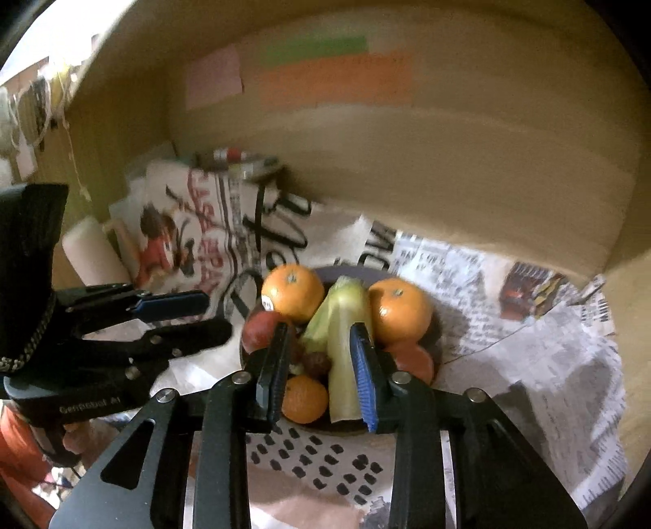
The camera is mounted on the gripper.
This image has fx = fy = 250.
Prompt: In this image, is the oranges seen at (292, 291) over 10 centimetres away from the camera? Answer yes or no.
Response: Yes.

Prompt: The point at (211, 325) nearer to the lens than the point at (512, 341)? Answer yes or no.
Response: Yes.

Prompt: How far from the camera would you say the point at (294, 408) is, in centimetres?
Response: 15.4

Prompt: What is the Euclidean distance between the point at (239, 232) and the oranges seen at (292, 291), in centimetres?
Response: 12.2

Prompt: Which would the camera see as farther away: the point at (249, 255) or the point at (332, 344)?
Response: point at (249, 255)

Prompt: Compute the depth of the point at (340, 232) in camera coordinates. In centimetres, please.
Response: 32.0

